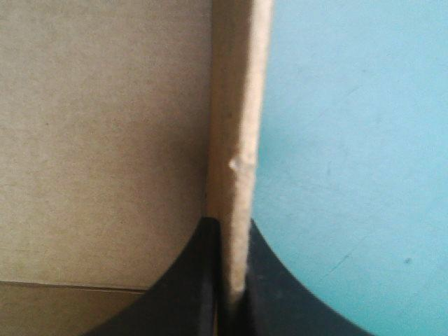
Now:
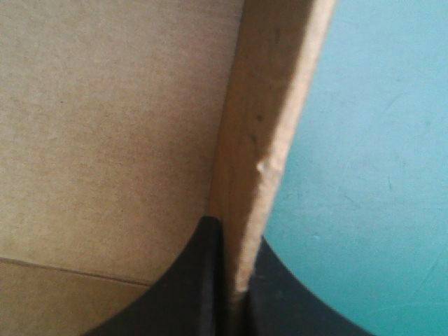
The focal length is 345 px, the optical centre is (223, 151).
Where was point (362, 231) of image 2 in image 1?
[283, 203]
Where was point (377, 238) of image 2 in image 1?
[295, 212]
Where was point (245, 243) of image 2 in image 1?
moved
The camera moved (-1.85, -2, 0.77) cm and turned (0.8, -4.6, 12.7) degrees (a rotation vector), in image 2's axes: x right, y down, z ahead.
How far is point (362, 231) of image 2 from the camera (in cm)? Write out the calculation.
Same point in image 1: (283, 203)
Lens distortion: small
Without the rotation = (283, 203) rotated by (-0.8, 4.6, -12.7) degrees = (323, 191)
Shift in y = 191 - 231 = -40 px
Pixels from centre = 191 - 151 = 40 px
Depth = (focal length * move down - pixels from centre * move ahead) / shift = (345 * (-2) - 40 * 0.77) / (-40) = (-690 - 30.8) / (-40) = -720.8 / (-40) = 18.0 cm
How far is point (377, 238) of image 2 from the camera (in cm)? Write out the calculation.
Same point in image 1: (295, 212)
Lens distortion: small
Without the rotation = (295, 212) rotated by (-0.8, 4.6, -12.7) degrees = (337, 197)
Shift in y = 197 - 238 = -41 px
Pixels from centre = 197 - 151 = 46 px
Depth = (focal length * move down - pixels from centre * move ahead) / shift = (345 * (-2) - 46 * 0.77) / (-41) = (-690 - 35.42) / (-41) = -725.42 / (-41) = 17.7 cm
